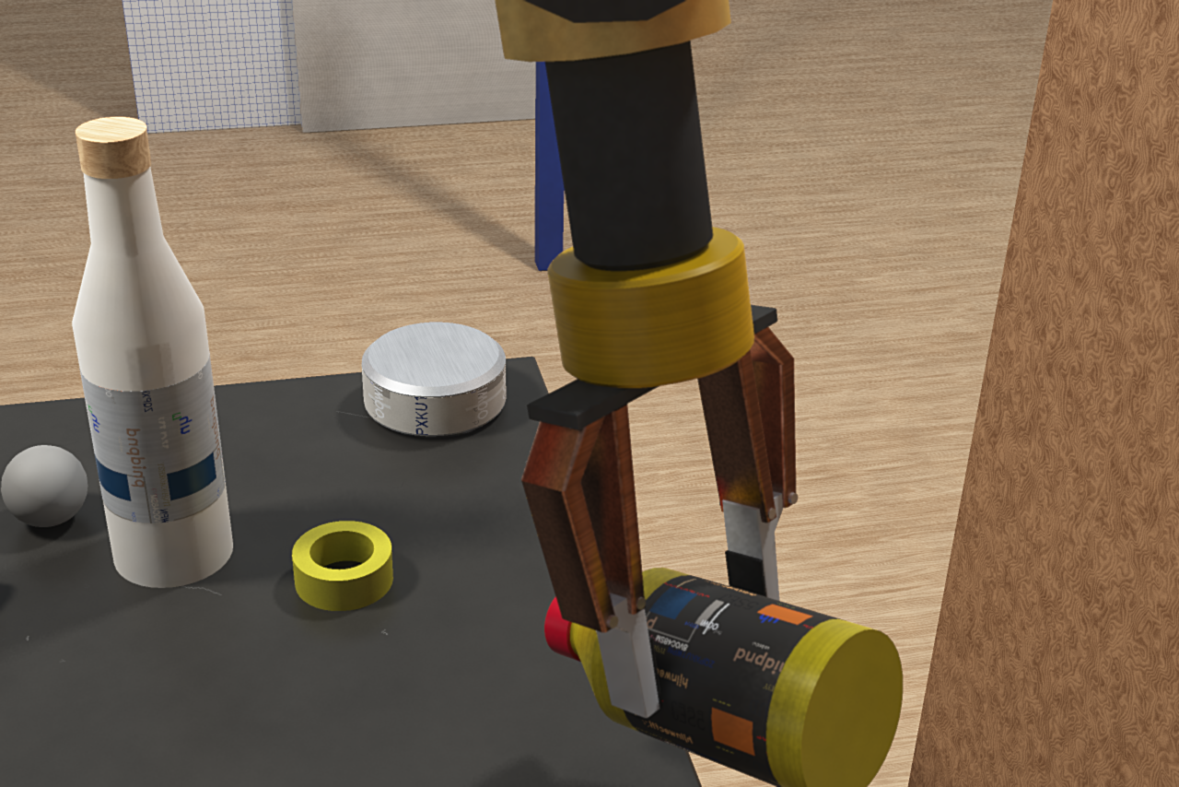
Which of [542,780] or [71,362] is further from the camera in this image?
[71,362]

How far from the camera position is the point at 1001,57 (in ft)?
12.76

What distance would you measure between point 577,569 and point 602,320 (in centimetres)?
8.7

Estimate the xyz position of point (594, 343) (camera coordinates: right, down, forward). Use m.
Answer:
(0.002, -0.017, 0.518)

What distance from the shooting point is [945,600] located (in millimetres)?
1168

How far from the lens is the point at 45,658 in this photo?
0.71 m

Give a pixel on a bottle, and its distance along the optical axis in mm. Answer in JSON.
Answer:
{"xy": [756, 682], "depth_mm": 539}

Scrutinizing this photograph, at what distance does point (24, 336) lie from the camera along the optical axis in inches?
99.54

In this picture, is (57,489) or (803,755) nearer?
(803,755)

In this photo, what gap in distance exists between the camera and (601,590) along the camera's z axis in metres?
0.53

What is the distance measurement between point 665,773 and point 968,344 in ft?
6.69

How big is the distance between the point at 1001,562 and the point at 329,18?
2.48 metres

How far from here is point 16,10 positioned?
4027 millimetres

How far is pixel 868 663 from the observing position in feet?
1.80

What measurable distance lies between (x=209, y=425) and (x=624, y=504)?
0.28 meters

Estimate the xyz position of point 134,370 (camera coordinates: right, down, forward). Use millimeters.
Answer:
(-208, -11, 691)

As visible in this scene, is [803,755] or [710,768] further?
[710,768]

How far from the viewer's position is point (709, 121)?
11.330 feet
